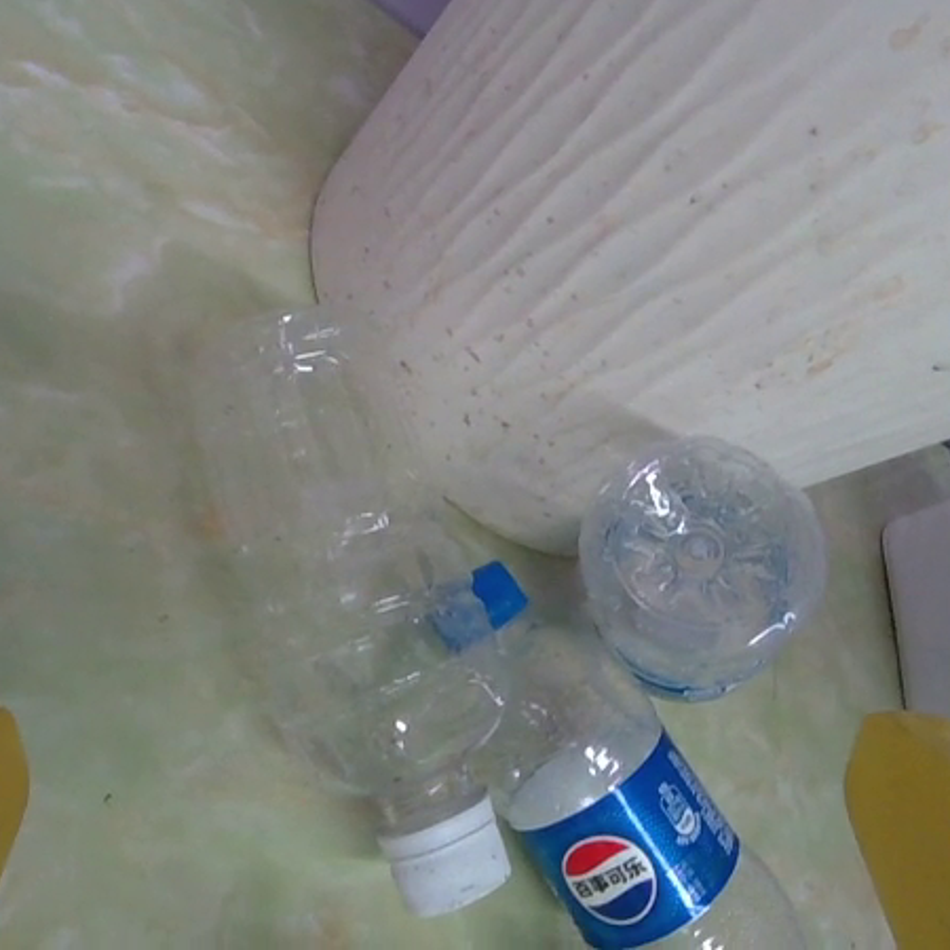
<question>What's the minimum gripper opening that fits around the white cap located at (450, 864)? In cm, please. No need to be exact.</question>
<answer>3 centimeters or so.</answer>
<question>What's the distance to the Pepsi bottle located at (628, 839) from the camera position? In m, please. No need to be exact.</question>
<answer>Somewhere near 0.23 meters.</answer>
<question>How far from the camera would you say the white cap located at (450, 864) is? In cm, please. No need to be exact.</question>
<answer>Somewhere near 20 centimeters.</answer>
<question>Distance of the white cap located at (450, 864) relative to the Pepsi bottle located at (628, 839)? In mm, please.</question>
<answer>It's about 59 millimeters.</answer>
